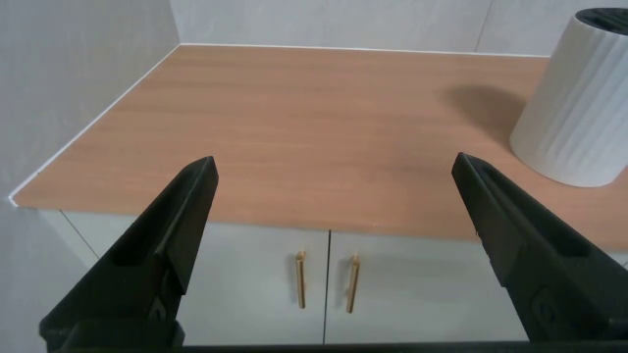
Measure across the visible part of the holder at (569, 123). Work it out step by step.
Physical size ≈ 21.5 cm
Endpoints: (569, 21), (569, 184)
Size in pixels = 184 - 21 = 163 px
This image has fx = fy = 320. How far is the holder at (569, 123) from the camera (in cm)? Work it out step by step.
Distance from the camera = focal length · physical size / size in pixels = 320 · 21.5 / 163 = 42.2 cm
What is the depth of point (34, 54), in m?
0.45
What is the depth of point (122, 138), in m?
0.52
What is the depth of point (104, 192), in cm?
42.7
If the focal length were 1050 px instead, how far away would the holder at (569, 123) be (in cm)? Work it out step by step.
Distance from the camera = focal length · physical size / size in pixels = 1050 · 21.5 / 163 = 138.5 cm
